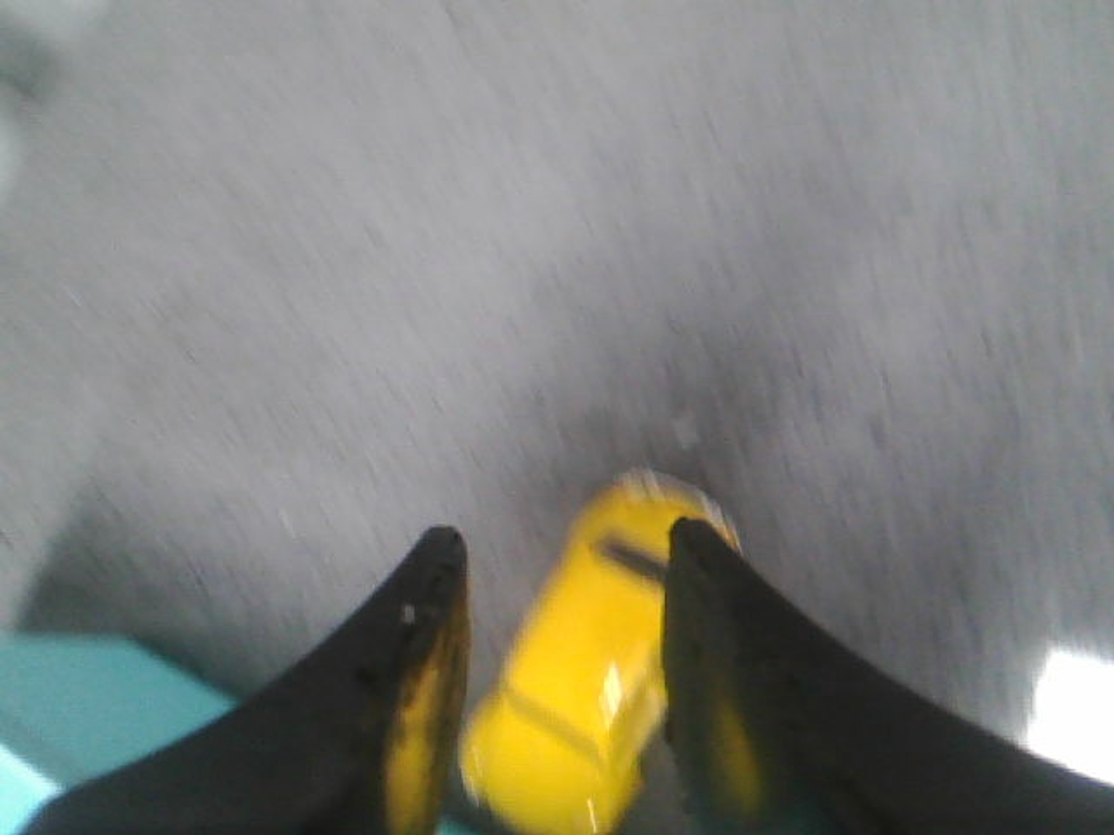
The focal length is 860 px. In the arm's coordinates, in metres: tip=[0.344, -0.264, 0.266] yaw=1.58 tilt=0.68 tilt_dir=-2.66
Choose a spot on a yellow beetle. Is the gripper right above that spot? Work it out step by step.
Yellow beetle: at (554, 740)
Spot straight below the gripper: (711, 613)
Offset right in the picture ≈ -0.035 m
Offset up in the picture ≈ -0.032 m
Picture right, in the arm's axes = (cos(yaw), sin(yaw)) = (cos(1.58), sin(1.58)) = (-0.009, 1.000)
Picture up, in the arm's axes = (-sin(yaw), cos(yaw)) = (-1.000, -0.009)
Move = offset right * picture right + offset up * picture up = -0.035 * (-0.009, 1.000) + (-0.032) * (-1.000, -0.009) = (0.032, -0.035) m
New position = tip + move = (0.344, -0.264) + (0.032, -0.035) = (0.376, -0.299) m
Distance to move = sqrt(0.032^2 + (-0.035)^2) = 0.047 m
Lined up (within 0.02 m)? 0.047 >= 0.02, so no
